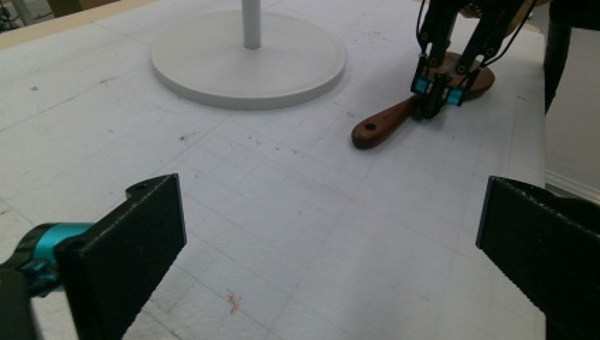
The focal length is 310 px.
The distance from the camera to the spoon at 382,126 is 0.254m.
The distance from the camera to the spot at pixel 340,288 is 0.166m.
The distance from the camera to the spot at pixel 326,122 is 0.274m.
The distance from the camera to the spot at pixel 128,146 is 0.229m.
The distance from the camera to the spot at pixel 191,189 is 0.206m.
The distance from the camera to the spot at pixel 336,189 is 0.218m.
